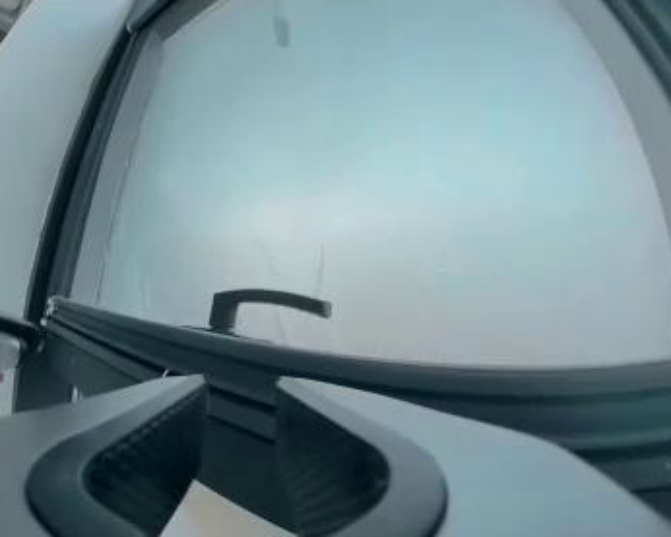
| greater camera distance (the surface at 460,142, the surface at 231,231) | surface at 231,231 |
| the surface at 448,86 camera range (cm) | 25.6 |
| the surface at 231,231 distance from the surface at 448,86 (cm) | 27.6 |
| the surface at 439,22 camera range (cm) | 26.7 |
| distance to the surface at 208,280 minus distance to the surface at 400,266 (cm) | 7.8 |
